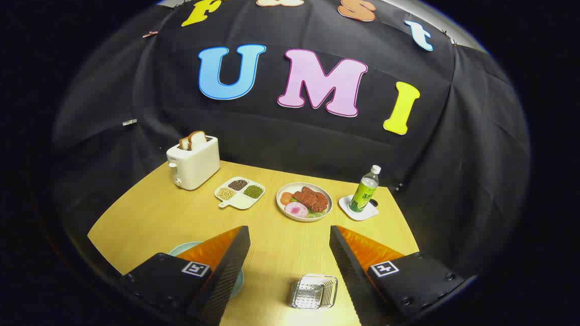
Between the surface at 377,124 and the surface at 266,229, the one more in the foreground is the surface at 266,229.
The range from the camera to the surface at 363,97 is 57.0 centimeters.
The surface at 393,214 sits 53.1 centimeters from the camera.
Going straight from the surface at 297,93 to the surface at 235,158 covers 45.5 centimeters.
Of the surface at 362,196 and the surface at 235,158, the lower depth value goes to the surface at 362,196.
